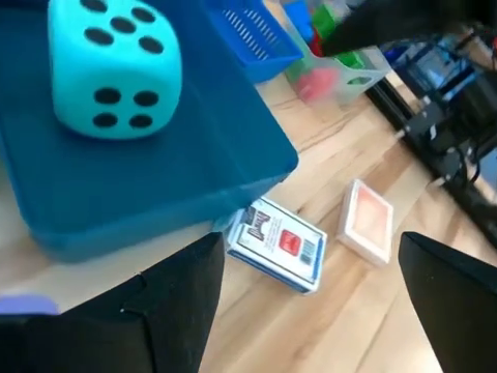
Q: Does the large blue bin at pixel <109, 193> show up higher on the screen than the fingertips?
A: Yes.
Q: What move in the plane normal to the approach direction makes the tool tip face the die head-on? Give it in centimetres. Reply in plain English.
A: It needs 12.1 cm left and 6.3 cm up.
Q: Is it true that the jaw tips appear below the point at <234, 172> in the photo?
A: Yes.
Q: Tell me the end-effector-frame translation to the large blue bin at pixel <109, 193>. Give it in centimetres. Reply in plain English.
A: Go 15.0 cm left, 3.6 cm down and 14.7 cm forward.
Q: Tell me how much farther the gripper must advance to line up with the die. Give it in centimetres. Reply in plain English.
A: 13.3 cm from the fingertips.
